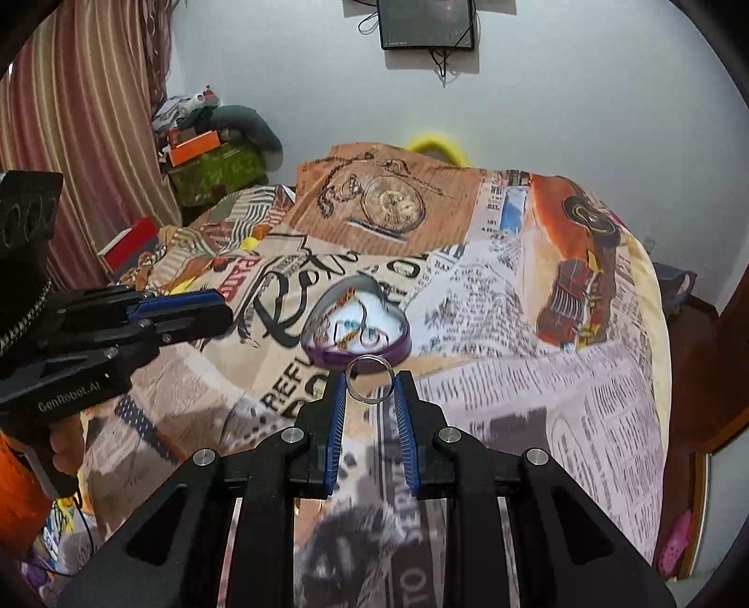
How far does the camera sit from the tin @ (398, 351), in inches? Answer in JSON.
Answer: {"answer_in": 10.0}
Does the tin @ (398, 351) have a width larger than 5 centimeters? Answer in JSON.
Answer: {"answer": true}
